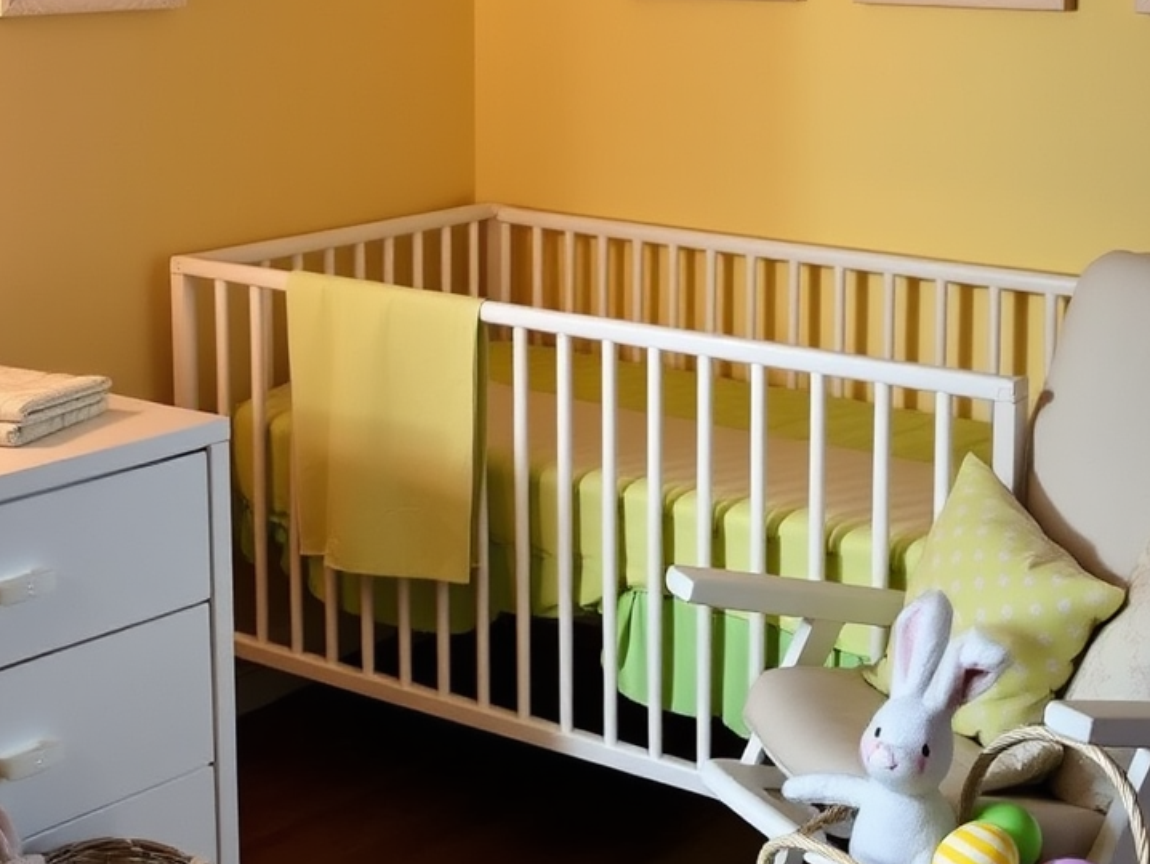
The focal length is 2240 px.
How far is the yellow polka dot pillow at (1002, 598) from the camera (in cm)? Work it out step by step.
Edges: (1074, 558), (953, 729)
Physical size: about 21.8 cm
Size in the image = sqrt((1074 - 953)^2 + (729 - 558)^2) = 209 px
Depth = focal length * physical size / size in the image = 2240 * 21.8 / 209 = 233.6 cm
